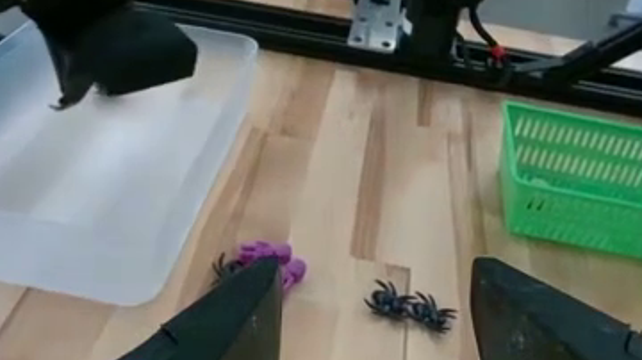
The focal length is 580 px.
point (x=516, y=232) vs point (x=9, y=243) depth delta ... 113 millimeters
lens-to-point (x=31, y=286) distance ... 344 millimeters
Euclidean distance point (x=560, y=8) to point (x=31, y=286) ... 2901 millimeters
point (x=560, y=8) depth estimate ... 2763 millimeters
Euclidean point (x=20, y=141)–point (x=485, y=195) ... 368 millimeters
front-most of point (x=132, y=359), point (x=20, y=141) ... Point (x=132, y=359)
